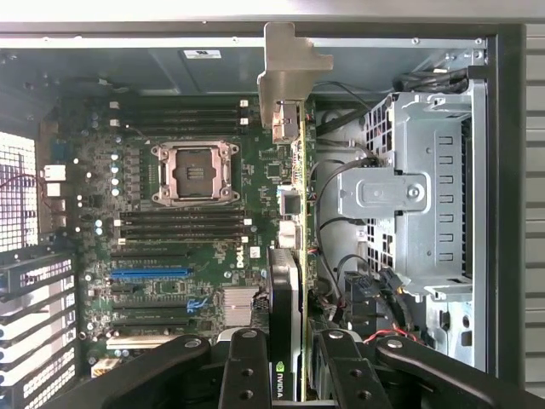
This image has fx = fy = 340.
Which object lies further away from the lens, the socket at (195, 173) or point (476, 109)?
the socket at (195, 173)

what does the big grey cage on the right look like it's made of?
bare sheet metal

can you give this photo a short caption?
gripper reaching into an open desktop computer

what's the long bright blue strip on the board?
it's an expansion card slot.

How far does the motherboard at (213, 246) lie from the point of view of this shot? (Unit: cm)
39.9 centimeters

